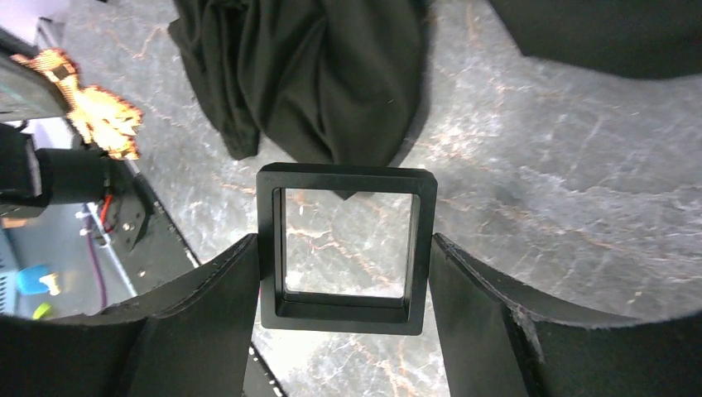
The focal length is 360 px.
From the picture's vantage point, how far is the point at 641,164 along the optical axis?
154 millimetres

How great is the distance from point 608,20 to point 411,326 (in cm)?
14.4

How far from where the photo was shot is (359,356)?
0.245 metres

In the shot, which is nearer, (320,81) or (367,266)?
(320,81)

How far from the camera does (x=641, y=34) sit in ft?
0.438

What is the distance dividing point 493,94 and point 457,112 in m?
0.020

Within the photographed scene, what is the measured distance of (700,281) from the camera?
0.146 metres

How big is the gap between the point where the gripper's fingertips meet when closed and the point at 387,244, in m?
0.083

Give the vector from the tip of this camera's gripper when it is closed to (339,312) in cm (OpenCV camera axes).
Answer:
(-0.2, 3.1, 0.3)

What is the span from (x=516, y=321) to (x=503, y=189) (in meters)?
0.130

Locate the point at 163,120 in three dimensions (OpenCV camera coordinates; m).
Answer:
(-0.190, -0.081, 0.364)

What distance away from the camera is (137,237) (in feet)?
1.300

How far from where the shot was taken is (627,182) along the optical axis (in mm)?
157

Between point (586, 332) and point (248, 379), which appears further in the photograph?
point (248, 379)

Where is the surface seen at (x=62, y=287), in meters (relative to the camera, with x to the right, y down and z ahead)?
(-0.445, 0.136, 0.550)

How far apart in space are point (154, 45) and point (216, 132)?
139 mm

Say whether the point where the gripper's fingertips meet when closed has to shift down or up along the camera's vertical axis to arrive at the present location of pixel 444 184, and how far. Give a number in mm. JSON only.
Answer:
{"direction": "up", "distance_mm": 26}

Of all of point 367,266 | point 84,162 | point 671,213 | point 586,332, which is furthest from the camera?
point 84,162

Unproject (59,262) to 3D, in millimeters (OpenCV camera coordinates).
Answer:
(-453, 98, 553)

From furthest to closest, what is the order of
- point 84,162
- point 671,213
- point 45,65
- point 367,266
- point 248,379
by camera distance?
point 84,162
point 248,379
point 367,266
point 671,213
point 45,65

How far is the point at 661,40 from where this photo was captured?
5.18 inches

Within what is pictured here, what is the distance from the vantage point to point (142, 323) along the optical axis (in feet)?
0.197

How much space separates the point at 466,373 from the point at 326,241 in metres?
0.166

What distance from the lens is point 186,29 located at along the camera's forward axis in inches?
10.73

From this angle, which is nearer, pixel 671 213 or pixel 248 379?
pixel 671 213

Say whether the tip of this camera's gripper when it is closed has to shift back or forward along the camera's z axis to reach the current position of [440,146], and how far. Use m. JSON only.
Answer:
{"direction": "forward", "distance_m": 0.054}

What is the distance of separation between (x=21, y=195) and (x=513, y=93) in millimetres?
424
